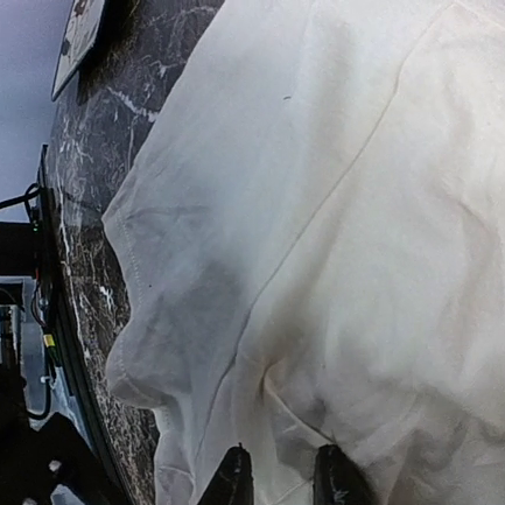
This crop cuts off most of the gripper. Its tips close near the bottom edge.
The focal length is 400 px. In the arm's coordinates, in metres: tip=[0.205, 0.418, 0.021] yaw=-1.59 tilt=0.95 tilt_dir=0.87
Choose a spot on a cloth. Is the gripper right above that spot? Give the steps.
Cloth: at (384, 222)
Going straight down, the gripper lands at: (302, 475)
Gap right in the image ≈ 0.026 m
Gap up in the image ≈ 0.063 m
Image right, in the arm's axes = (cos(yaw), sin(yaw)) = (cos(-1.59), sin(-1.59)) = (-0.019, -1.000)
Image up, in the arm's axes = (-sin(yaw), cos(yaw)) = (1.000, -0.019)
Move = gap right × image right + gap up × image up = 0.026 × (-0.019, -1.000) + 0.063 × (1.000, -0.019) = (0.063, -0.027) m
New position = tip + move = (0.205, 0.418) + (0.063, -0.027) = (0.268, 0.391) m
Distance to move = √(0.063² + (-0.027)²) = 0.069 m
Lined up (within 0.02 m)? 0.069 ≥ 0.02, so no
